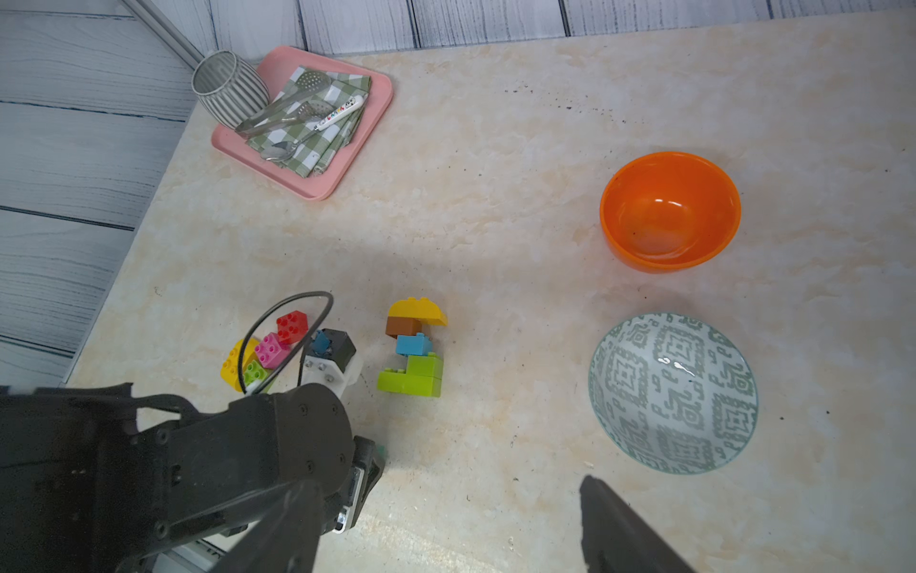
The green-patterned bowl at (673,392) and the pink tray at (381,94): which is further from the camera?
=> the pink tray
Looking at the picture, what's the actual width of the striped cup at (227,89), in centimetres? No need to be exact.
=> 9 centimetres
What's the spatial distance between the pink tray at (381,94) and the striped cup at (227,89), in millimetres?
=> 227 millimetres
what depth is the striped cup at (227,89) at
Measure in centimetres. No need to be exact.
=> 48 centimetres
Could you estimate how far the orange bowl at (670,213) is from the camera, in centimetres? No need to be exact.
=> 31 centimetres
